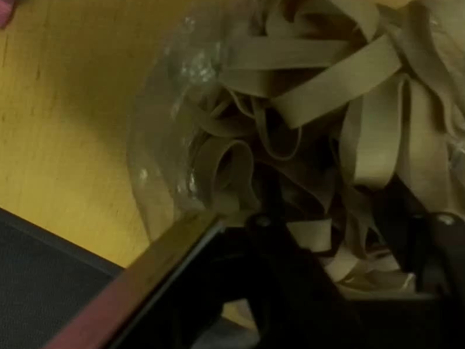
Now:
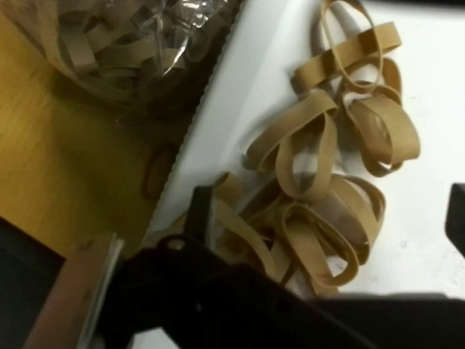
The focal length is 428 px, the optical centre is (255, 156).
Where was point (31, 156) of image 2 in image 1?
hidden
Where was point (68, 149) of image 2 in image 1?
hidden
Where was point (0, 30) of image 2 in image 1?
[122, 117]
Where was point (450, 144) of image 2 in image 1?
out of view
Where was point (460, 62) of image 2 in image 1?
out of view
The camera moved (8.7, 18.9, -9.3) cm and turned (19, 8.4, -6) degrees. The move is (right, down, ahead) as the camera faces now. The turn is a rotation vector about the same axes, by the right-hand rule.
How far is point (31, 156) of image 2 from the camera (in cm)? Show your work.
In image 1: hidden, so can't triangulate
Depth ≈ 42.8 cm
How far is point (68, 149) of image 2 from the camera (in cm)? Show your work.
In image 1: hidden, so can't triangulate
Depth ≈ 42.2 cm
